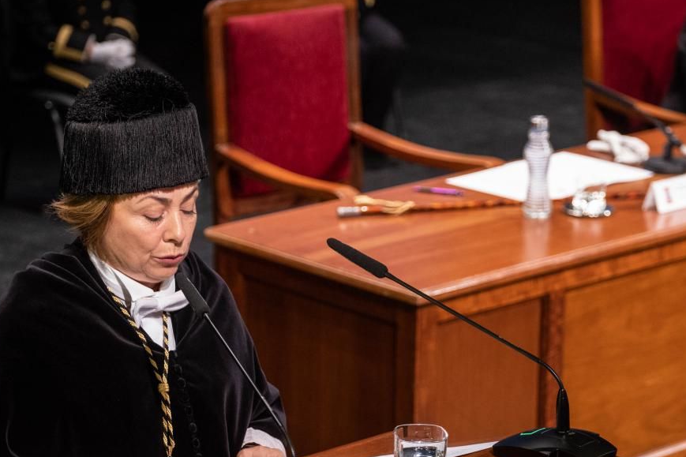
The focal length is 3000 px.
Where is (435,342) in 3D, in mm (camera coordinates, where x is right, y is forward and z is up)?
(189, 6144, -233)

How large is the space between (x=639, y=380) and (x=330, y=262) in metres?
0.96

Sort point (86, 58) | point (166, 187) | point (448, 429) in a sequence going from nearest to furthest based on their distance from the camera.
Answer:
point (166, 187), point (448, 429), point (86, 58)

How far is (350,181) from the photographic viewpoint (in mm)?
8929

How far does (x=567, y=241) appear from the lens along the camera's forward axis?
6687mm

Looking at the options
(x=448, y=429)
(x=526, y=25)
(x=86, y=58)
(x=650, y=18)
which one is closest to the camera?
(x=448, y=429)

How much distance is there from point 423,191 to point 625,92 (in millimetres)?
2434

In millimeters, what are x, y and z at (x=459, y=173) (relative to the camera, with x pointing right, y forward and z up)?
(312, 8051, 148)

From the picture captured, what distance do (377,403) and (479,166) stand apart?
1819 mm

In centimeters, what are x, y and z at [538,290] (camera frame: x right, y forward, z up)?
(42, 643, -13)

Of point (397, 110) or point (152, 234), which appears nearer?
point (152, 234)

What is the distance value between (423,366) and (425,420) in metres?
0.15

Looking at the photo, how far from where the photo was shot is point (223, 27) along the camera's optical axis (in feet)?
27.0

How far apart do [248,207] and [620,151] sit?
4.03ft

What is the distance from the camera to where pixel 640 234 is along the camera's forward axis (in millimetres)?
6732

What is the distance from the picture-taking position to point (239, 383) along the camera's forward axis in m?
4.68

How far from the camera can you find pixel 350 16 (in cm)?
879

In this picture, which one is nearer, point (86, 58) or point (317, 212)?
point (317, 212)

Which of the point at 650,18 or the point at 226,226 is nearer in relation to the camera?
the point at 226,226

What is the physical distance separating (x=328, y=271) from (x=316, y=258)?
131mm

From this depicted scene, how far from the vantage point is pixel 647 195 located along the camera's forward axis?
281 inches

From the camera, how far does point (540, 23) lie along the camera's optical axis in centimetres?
1903

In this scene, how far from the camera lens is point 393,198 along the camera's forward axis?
735 centimetres
